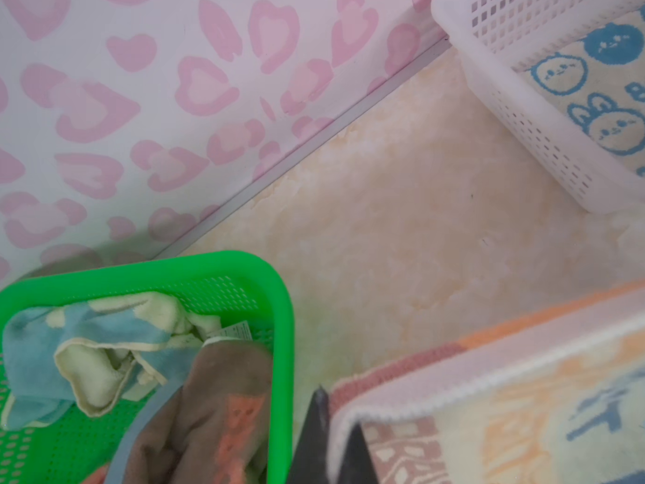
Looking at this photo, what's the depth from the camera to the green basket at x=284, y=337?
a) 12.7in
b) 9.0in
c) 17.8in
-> b)
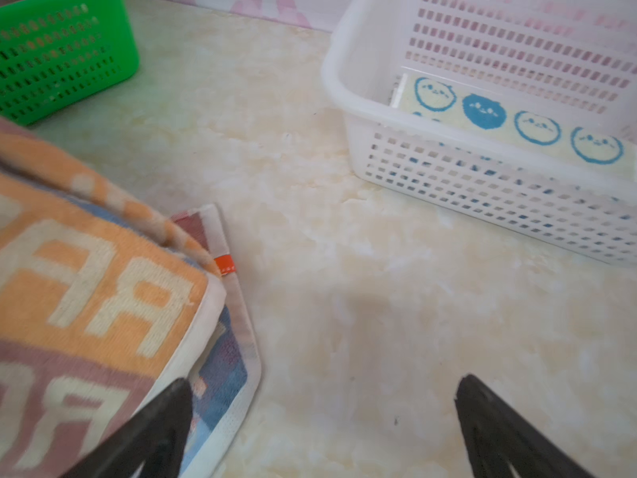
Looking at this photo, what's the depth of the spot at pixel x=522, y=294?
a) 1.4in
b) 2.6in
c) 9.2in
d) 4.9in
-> c)
